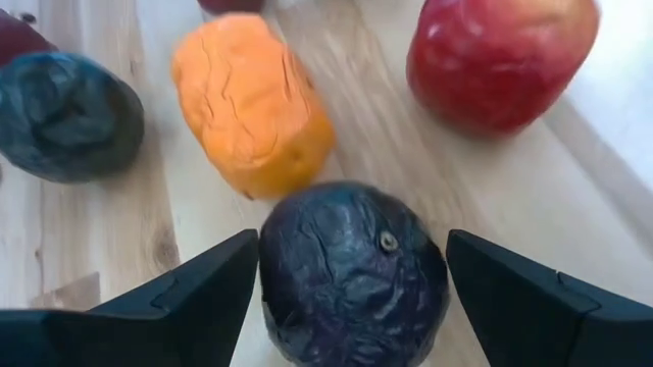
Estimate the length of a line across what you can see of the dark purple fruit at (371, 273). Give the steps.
True size ≈ 5.7 cm
Edges: (260, 273), (447, 273)
Size in the image = 447 - 260 = 187 px
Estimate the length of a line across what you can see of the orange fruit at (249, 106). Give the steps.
True size ≈ 5.0 cm
Edges: (195, 134), (309, 77)
Size in the image = sqrt((309 - 195)^2 + (134 - 77)^2) = 127 px
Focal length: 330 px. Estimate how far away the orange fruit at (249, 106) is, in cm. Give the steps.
Depth = focal length * true size / size in the image = 330 * 5.0 / 127 = 13.0 cm
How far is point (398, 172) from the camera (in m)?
0.150
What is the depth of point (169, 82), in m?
0.199
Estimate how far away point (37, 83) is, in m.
0.140
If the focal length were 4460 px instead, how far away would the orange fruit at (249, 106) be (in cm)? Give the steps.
Depth = focal length * true size / size in the image = 4460 * 5.0 / 127 = 175.6 cm
